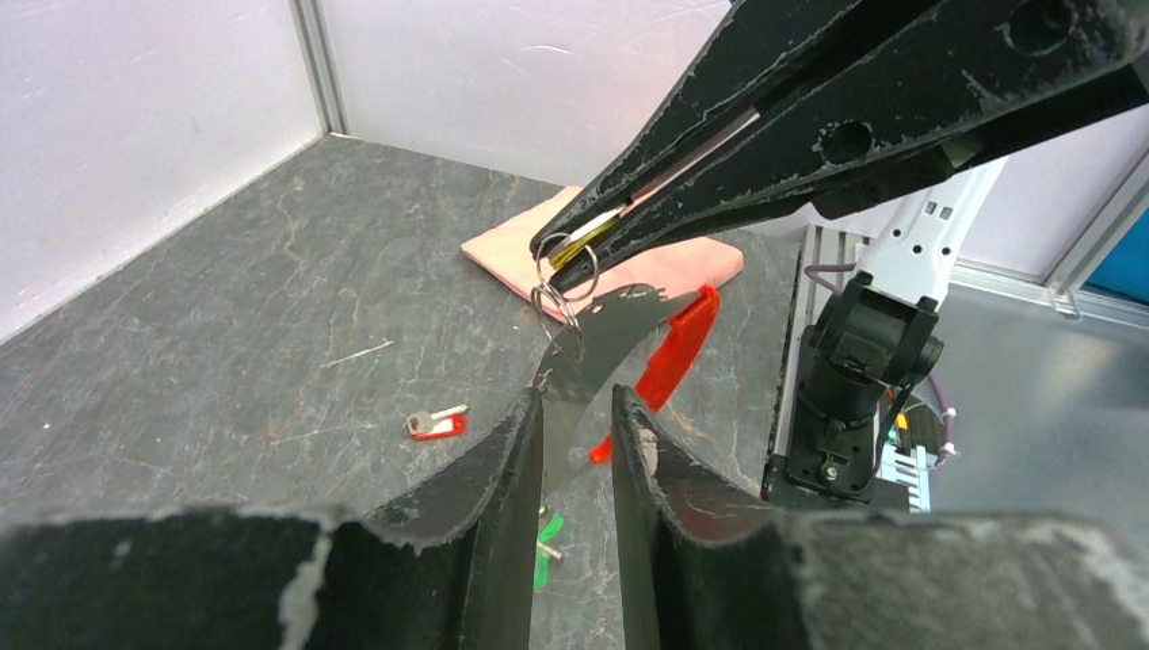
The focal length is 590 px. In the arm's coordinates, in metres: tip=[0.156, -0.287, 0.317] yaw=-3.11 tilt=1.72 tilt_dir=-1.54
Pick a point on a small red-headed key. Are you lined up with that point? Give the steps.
Small red-headed key: pixel (436, 424)
Where the gripper would land if lowered vertically: below the picture
Error right in the picture ≈ -0.114 m
Error up in the picture ≈ 0.223 m
Picture right, in the arm's axes = (cos(yaw), sin(yaw)) = (cos(-3.11), sin(-3.11)) = (-1.000, -0.032)
Picture up, in the arm's axes = (-sin(yaw), cos(yaw)) = (0.032, -1.000)
Move = error right * picture right + error up * picture up = -0.114 * (-1.000, -0.032) + 0.223 * (0.032, -1.000) = (0.121, -0.219) m
New position = tip + move = (0.156, -0.287) + (0.121, -0.219) = (0.277, -0.506) m
Distance to move = sqrt(0.121^2 + (-0.219)^2) = 0.250 m
Lined up (within 0.02 m)? 0.250 >= 0.02, so no
